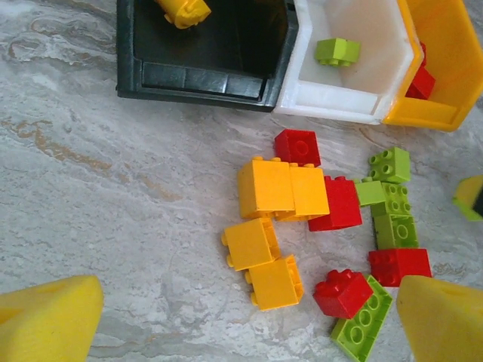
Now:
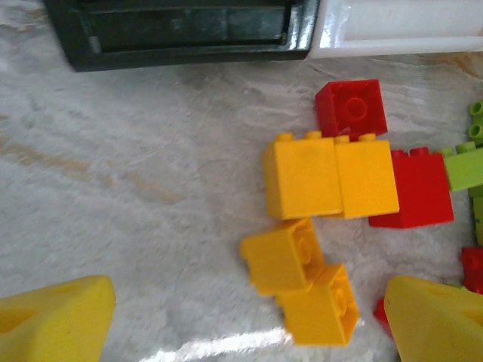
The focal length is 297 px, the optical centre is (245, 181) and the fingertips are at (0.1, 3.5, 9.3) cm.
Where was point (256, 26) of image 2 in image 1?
[244, 87]
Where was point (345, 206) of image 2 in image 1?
[296, 207]
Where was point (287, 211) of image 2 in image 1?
[259, 206]
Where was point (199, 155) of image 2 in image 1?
[194, 168]
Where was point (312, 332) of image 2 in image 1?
[273, 295]
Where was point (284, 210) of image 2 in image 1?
[257, 205]
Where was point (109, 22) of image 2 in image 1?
[154, 69]
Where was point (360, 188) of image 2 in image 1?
[305, 196]
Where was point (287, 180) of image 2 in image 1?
[259, 186]
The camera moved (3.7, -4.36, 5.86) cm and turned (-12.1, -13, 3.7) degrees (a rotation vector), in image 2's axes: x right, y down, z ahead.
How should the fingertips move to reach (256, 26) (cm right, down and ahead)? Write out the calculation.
In image 1: (244, 87)
Lens distortion: small
Corrected for the turn = (244, 87) rotated by (12.1, 13, -3.7) degrees = (307, 6)
Disparity in x = 307 - 256 = 51 px
Pixels from centre = 307 - 245 = 62 px
Depth = (focal length · move right - pixels from centre · move ahead) / disparity = (297 · 3.7 - 62 · 5.86) / 51 = (1098.9 - 363.32) / 51 = 735.58 / 51 = 14.4 cm
Right of the camera = (x - centre x) · depth / focal length = (256 - 245) · 14.4 / 297 = 0.5 cm
Down from the camera = (y - centre y) · depth / focal length = (26 - 181) · 14.4 / 297 = -7.5 cm
Offset = (right, down, depth) - fingertips = (0.5, -7.5, 14.4) - (0.1, 3.5, 9.3) = (0.4, -11.0, 5.1) cm
Between the fingers? no
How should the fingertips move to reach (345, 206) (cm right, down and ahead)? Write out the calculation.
In image 1: (296, 207)
Lens distortion: small
Corrected for the turn = (296, 207) rotated by (12.1, 13, -3.7) degrees = (370, 137)
Disparity in y = 137 - 206 = -69 px
Pixels from centre = 137 - 181 = -44 px
Depth = (focal length · move down - pixels from centre · move ahead) / disparity = (297 · (-4.36) - (-44) · 5.86) / (-69) = (-1294.92 - (-257.84)) / (-69) = -1037.08 / (-69) = 15.0 cm
Right of the camera = (x - centre x) · depth / focal length = (345 - 245) · 15.0 / 297 = 5.1 cm
Down from the camera = (y - centre y) · depth / focal length = (206 - 181) · 15.0 / 297 = 1.3 cm
Offset = (right, down, depth) - fingertips = (5.1, 1.3, 15.0) - (0.1, 3.5, 9.3) = (5.0, -2.2, 5.7) cm
Between the fingers? no
